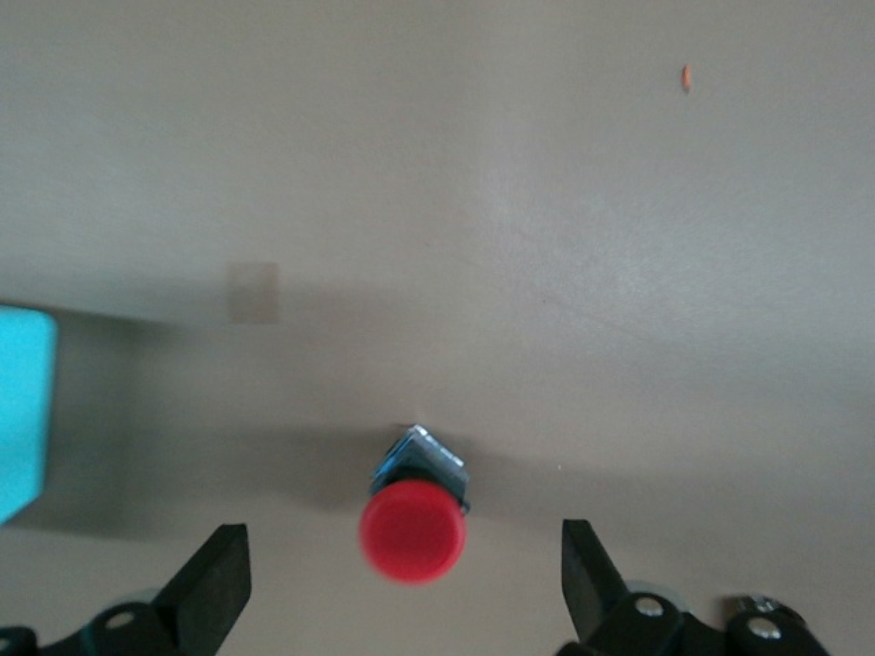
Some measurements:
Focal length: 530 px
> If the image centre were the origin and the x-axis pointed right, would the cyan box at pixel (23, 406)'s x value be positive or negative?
Negative.
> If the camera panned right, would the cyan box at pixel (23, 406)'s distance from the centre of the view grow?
Yes.
